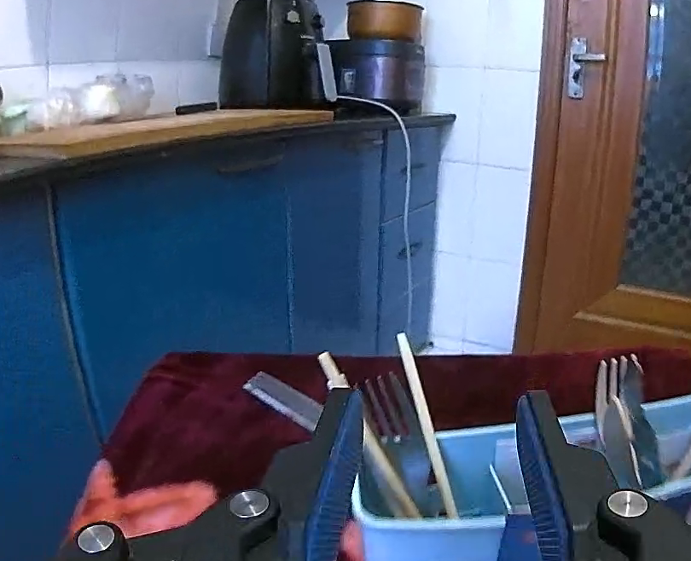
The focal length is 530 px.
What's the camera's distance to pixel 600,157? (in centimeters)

134.1 cm from the camera.

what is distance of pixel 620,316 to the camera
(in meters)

It's roughly 1.442 m from the lens.

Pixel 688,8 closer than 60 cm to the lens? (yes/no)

no

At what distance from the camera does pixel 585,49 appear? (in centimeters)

Maybe 126.7 cm.

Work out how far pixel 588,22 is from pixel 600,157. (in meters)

Roughly 0.398 m.

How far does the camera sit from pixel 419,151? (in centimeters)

That's 142.7 cm.

